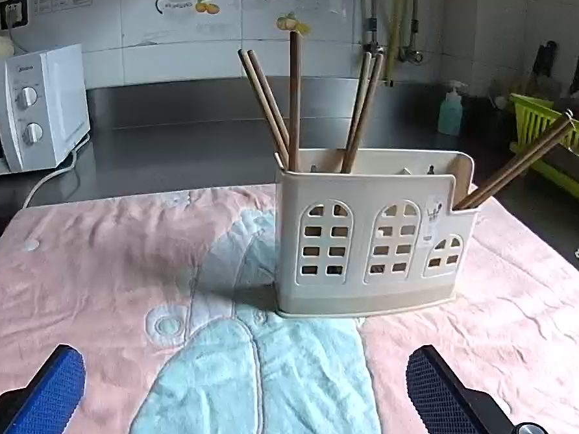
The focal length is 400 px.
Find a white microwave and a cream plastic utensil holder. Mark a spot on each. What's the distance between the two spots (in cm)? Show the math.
White microwave: at (13, 113), depth ~ 66.9 cm
Cream plastic utensil holder: at (373, 239), depth ~ 32.7 cm
Difference in the image plane ~ 61.7 cm
Depth difference = 66.9 - 32.7 = 34.2 cm
Distance = sqrt(difference in the image plane**2 + depth difference**2) = sqrt(61.7**2 + 34.2**2) = 70.5 cm
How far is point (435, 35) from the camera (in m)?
1.05
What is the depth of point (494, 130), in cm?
93.6
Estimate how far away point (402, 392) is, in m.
0.29
